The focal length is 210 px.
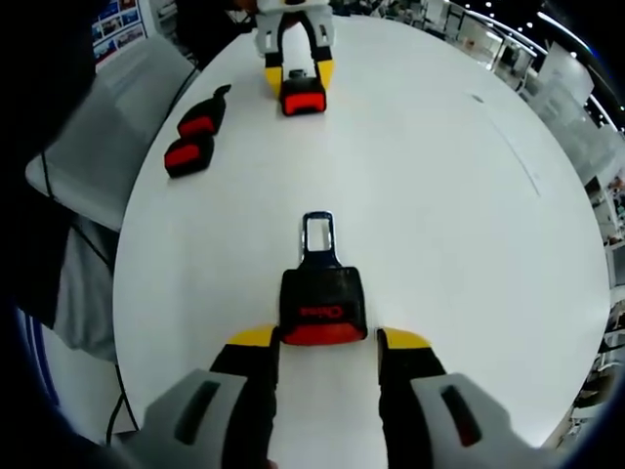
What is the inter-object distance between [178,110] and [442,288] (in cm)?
43.4

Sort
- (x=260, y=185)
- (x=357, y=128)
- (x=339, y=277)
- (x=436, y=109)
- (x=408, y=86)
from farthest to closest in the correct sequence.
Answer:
(x=408, y=86) > (x=436, y=109) > (x=357, y=128) > (x=260, y=185) > (x=339, y=277)

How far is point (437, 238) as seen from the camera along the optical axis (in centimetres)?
15.3

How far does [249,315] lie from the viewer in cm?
13.2

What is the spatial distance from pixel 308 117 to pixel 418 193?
5.75 inches

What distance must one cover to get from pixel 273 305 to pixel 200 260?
0.230 feet

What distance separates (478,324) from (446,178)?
0.476 feet

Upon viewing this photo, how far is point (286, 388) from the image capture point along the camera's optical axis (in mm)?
113

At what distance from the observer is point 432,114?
222 mm

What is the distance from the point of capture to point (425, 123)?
21.2cm

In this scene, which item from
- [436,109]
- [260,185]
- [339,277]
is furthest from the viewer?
[436,109]

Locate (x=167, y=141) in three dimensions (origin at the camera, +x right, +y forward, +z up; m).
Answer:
(-0.211, 0.205, 0.136)

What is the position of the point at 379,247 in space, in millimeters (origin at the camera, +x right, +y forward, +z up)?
(45, 150, -6)

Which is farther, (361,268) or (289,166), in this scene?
(289,166)

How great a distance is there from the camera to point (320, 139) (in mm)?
192

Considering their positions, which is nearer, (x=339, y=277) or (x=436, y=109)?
(x=339, y=277)

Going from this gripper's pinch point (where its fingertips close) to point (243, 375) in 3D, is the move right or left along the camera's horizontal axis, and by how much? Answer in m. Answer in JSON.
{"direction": "left", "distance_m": 0.032}

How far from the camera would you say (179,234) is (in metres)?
0.153

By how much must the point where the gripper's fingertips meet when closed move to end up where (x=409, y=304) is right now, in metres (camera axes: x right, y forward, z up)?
(0.062, 0.009, 0.015)

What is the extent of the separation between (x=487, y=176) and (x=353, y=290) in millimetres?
227

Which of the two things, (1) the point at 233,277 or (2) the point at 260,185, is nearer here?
(1) the point at 233,277

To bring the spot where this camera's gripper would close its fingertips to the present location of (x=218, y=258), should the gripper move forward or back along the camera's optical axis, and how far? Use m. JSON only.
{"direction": "forward", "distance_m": 0.021}

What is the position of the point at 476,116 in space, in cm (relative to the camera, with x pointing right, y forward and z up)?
(28.2, 24.0, 22.0)

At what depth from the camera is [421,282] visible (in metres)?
0.140

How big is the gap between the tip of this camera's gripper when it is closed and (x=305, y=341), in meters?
0.025

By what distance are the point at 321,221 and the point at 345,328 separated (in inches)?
3.25

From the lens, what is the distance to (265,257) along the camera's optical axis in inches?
5.78
